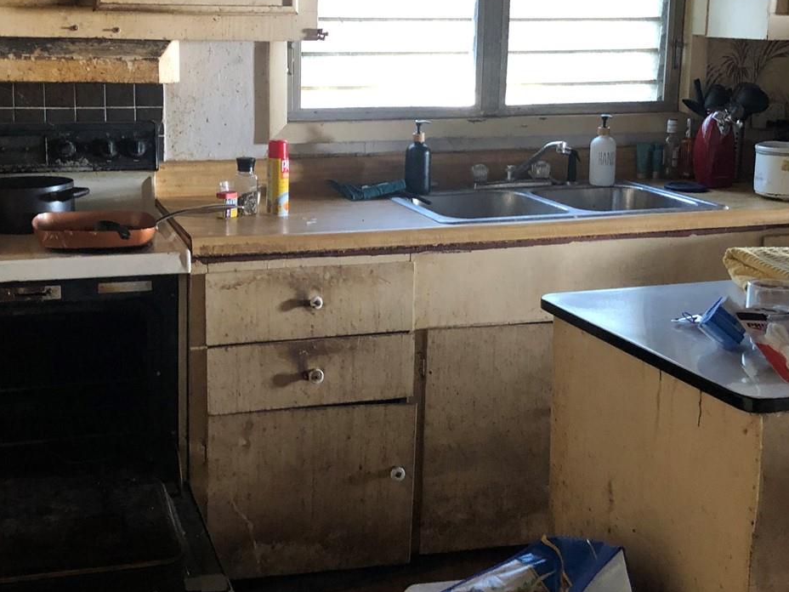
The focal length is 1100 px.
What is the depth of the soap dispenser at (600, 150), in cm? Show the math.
Edge pixels: (604, 114), (602, 187)
Real span ≈ 21.8 cm
Span in pixels = sqrt((604 - 602)^2 + (187 - 114)^2) = 73 px
Distance = focal length * real span / span in pixels = 1100 * 21.8 / 73 = 328.5 cm
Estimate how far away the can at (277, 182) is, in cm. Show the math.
Edge pixels: (279, 138), (278, 216)
Real span ≈ 20.3 cm
Span in pixels = sqrt((279 - 278)^2 + (216 - 138)^2) = 78 px
Distance = focal length * real span / span in pixels = 1100 * 20.3 / 78 = 286.3 cm
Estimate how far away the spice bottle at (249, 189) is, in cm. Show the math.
Edge pixels: (242, 156), (252, 215)
Real span ≈ 15.6 cm
Span in pixels = sqrt((252 - 242)^2 + (215 - 156)^2) = 60 px
Distance = focal length * real span / span in pixels = 1100 * 15.6 / 60 = 286.0 cm
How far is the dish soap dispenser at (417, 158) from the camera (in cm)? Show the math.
Edge pixels: (417, 120), (417, 197)
Real span ≈ 22.6 cm
Span in pixels = 197 - 120 = 77 px
Distance = focal length * real span / span in pixels = 1100 * 22.6 / 77 = 322.9 cm
